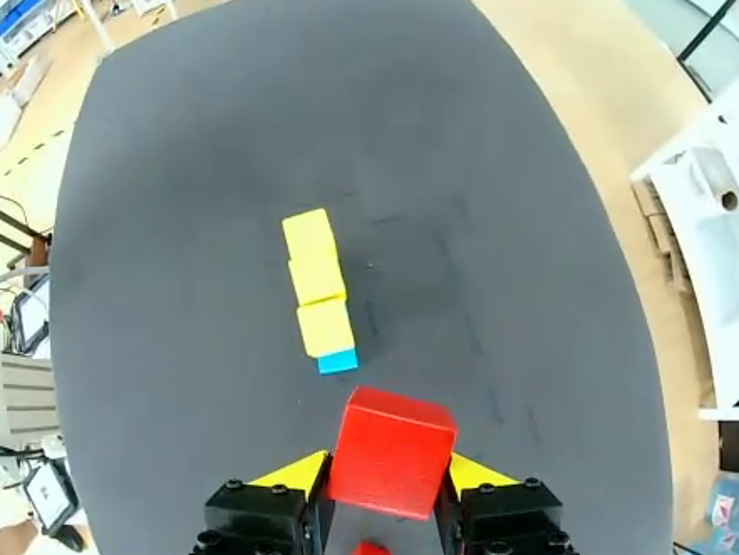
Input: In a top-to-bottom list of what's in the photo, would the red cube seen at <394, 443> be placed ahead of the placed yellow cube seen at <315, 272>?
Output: no
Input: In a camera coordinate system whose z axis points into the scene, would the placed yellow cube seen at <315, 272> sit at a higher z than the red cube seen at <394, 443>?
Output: yes
